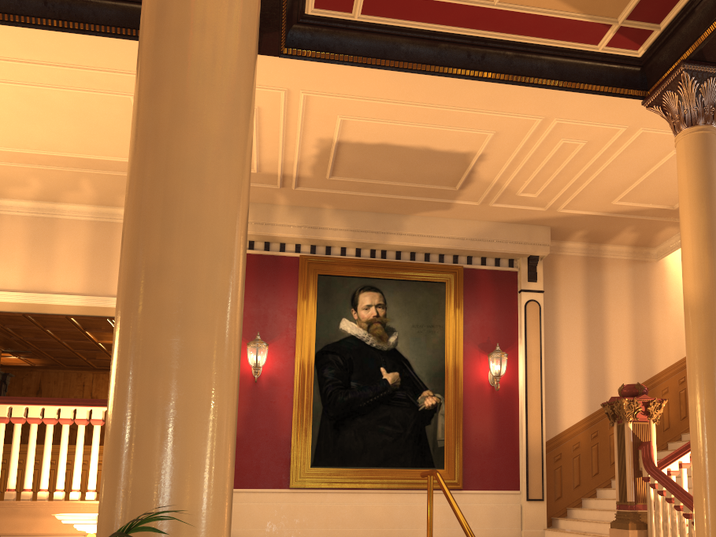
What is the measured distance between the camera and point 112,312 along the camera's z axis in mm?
10418

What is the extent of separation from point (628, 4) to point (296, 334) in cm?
602

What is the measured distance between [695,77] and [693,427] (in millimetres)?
3046

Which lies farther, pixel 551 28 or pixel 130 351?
pixel 551 28

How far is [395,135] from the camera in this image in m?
8.38

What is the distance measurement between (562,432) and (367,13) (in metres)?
7.03

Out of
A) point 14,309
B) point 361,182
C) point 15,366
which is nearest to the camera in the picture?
point 361,182

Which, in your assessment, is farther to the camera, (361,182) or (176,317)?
(361,182)

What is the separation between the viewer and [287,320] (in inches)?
401

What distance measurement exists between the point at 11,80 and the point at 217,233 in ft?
22.0

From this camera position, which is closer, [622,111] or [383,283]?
[622,111]

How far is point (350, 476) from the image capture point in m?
9.52

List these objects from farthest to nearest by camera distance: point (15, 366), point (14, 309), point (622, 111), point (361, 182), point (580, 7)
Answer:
1. point (15, 366)
2. point (14, 309)
3. point (361, 182)
4. point (622, 111)
5. point (580, 7)

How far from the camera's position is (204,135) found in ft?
6.65

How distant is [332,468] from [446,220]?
407cm

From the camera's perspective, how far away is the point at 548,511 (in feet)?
32.8

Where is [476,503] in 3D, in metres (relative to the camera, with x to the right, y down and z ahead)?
(1.79, 3.45, 9.67)

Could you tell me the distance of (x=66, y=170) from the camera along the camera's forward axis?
942 cm

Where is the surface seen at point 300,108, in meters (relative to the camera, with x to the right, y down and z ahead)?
(-0.64, -1.70, 7.86)

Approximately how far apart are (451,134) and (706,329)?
12.7ft

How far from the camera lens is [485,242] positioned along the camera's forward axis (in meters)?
10.6

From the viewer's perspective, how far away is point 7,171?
9.56 meters

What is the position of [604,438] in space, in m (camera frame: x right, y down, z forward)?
(3.97, 2.68, 10.47)
